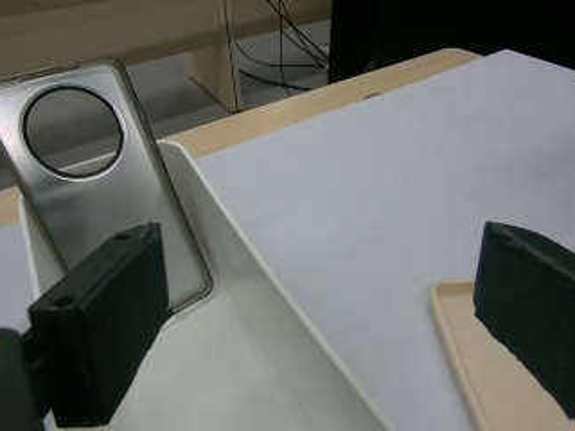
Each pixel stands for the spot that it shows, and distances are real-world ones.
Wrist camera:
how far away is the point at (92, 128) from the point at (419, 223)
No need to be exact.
It's about 186 centimeters.
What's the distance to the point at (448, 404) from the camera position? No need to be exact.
The point at (448, 404) sits about 22 centimeters away.
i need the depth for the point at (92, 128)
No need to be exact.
Roughly 182 centimeters from the viewpoint.
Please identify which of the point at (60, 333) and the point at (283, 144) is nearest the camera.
The point at (60, 333).
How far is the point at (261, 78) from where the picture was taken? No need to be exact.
That's 210 centimeters.
